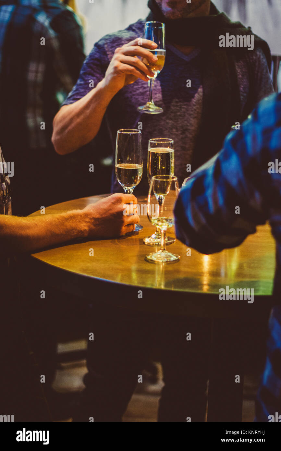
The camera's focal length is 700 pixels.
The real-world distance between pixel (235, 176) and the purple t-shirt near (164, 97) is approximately eighty-six centimetres.
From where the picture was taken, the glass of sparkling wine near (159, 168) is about one hundred thirty-eight centimetres away.
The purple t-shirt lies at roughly one hundred seventy-seven centimetres from the camera.
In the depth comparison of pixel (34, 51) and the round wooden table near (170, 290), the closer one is the round wooden table near (170, 290).
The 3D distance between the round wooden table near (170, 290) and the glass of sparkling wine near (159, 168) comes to thirty-two centimetres.
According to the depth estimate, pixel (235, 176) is ninety-five centimetres from the camera.
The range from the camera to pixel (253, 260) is one hundred twenty-eight centimetres.
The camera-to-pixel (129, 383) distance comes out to one hundred fifty-six centimetres.
